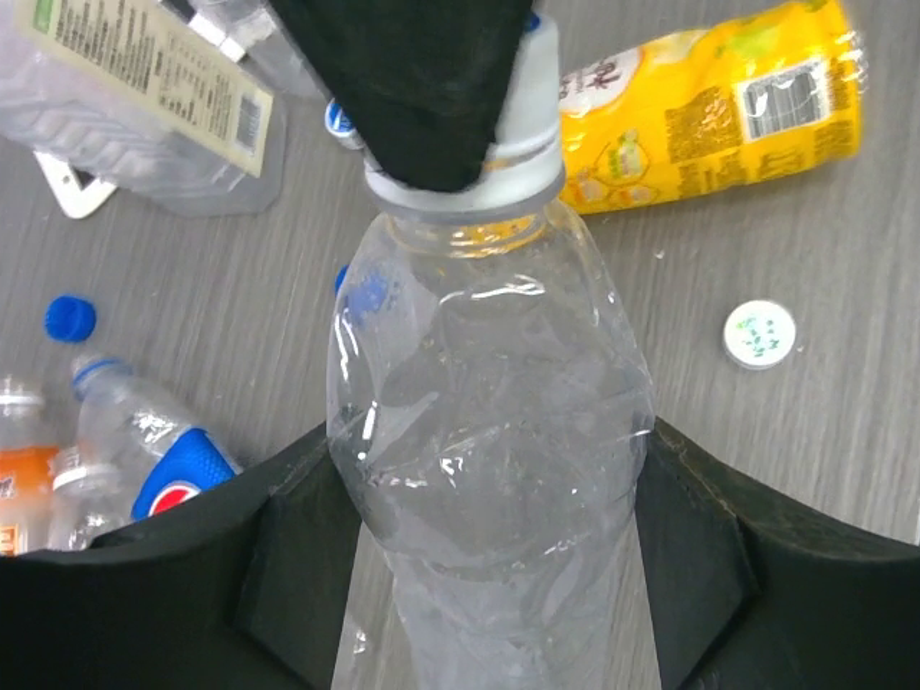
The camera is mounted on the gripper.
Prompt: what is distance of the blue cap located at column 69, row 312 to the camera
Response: 40.0 centimetres

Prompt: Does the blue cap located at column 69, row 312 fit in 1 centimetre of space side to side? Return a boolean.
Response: false

